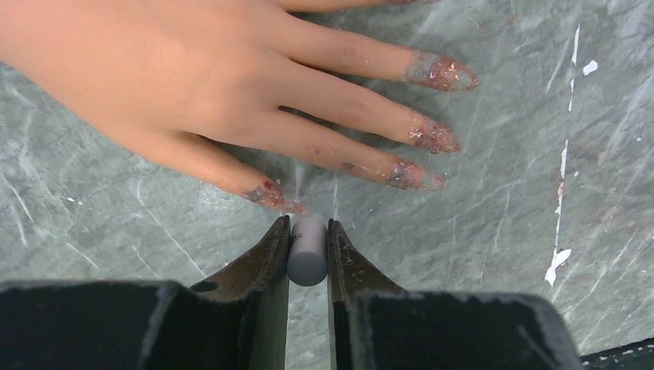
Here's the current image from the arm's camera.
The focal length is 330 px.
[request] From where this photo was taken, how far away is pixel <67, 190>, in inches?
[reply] 6.3
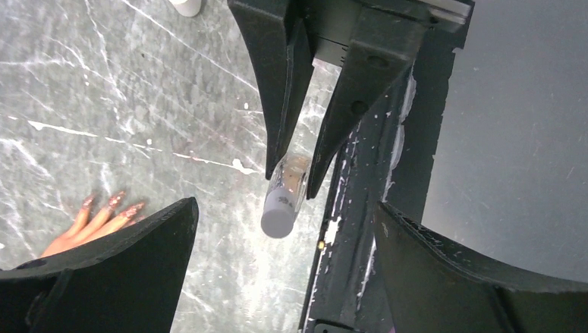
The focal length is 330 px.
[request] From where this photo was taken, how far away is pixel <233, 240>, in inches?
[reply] 17.4
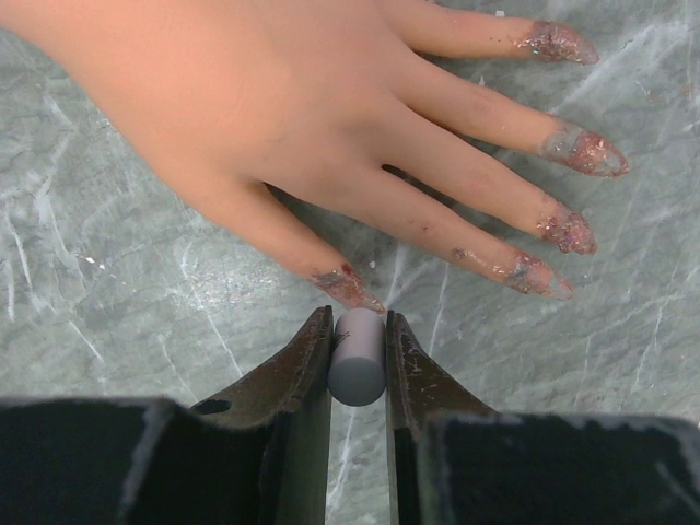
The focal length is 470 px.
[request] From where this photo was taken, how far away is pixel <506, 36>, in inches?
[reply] 5.4
